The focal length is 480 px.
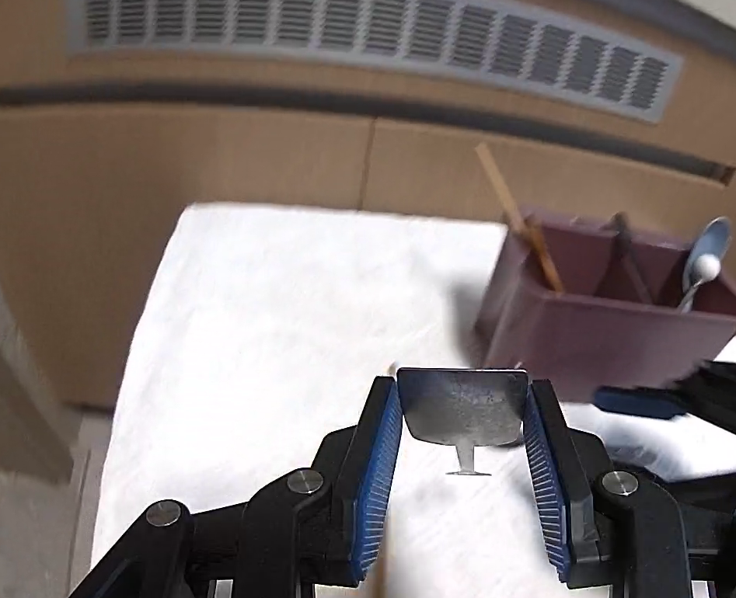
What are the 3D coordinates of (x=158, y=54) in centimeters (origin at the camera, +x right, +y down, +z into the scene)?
(-19.7, -20.7, 35.6)

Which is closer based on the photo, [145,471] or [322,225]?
[145,471]

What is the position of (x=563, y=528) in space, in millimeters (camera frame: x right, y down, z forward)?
(30, 38, 67)

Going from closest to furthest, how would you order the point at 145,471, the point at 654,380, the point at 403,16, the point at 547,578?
the point at 547,578
the point at 145,471
the point at 654,380
the point at 403,16

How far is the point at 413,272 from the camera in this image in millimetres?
414

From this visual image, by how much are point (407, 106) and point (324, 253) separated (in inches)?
6.02

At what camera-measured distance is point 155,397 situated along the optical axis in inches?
11.44

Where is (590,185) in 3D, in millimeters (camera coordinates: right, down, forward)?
(237, -122, 463)

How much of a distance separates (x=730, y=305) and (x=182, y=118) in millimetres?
495

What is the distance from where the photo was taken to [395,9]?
1.119ft

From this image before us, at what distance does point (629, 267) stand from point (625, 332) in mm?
64

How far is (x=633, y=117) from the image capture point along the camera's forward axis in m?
0.40

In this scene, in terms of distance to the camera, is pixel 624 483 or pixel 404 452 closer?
pixel 624 483

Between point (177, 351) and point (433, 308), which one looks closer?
point (177, 351)

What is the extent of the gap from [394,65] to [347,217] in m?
0.15

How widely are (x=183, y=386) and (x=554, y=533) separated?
0.28 metres

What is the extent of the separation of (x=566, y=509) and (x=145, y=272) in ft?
1.79

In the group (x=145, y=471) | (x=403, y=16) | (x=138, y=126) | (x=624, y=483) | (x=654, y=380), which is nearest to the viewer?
(x=624, y=483)

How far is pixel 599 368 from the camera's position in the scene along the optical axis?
0.973 ft

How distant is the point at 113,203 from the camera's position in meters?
0.46

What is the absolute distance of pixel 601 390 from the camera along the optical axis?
0.26 metres

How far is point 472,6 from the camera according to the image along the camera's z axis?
338 mm

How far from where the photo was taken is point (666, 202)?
479 millimetres
